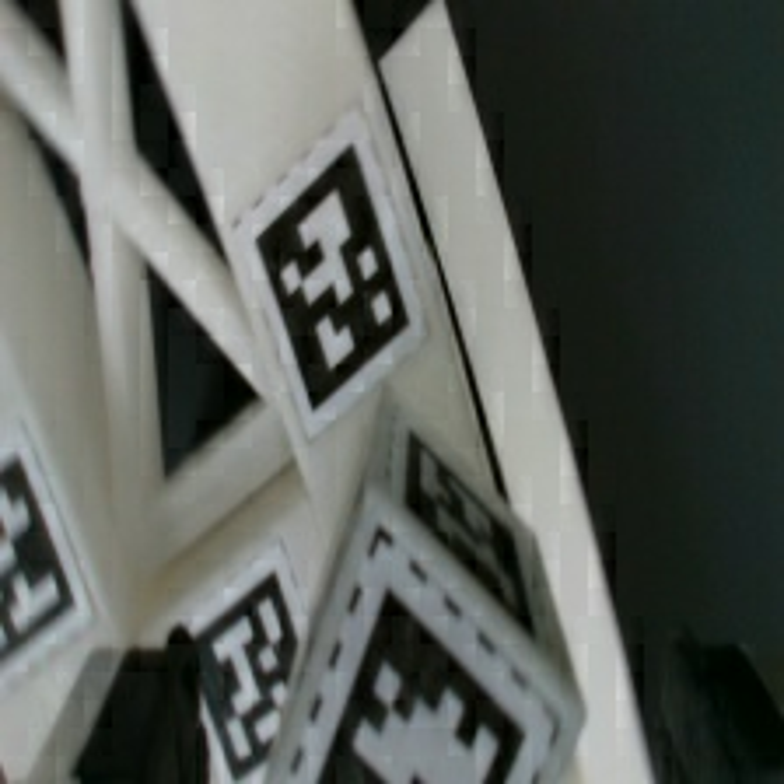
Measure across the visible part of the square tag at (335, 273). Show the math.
Physical size ≈ 2.5 cm
Opposite edges: (263, 296), (403, 252)
Size in the image = √((403 − 263)² + (296 − 252)²) = 147 px
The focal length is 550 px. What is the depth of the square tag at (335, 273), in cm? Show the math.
Distance = focal length × physical size ÷ size in the image = 550 × 2.5 ÷ 147 = 9.4 cm
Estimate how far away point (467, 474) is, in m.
0.10
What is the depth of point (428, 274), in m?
0.10
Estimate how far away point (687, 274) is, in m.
0.20
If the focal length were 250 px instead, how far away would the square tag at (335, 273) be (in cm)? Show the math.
Distance = focal length × physical size ÷ size in the image = 250 × 2.5 ÷ 147 = 4.3 cm
